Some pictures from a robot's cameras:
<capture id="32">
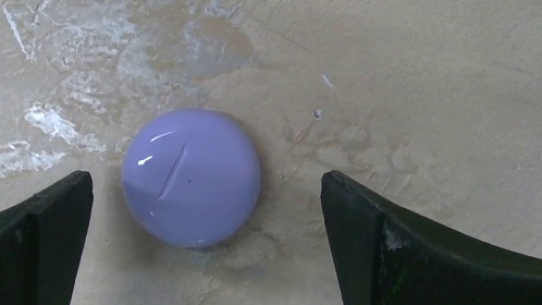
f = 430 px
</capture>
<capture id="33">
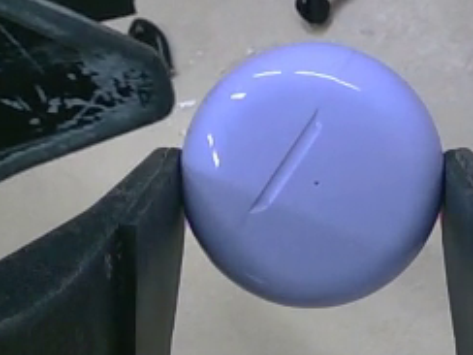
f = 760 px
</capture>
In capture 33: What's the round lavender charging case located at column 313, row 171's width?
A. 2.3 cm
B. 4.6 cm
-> B
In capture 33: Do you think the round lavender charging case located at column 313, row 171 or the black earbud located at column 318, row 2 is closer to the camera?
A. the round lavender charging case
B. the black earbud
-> A
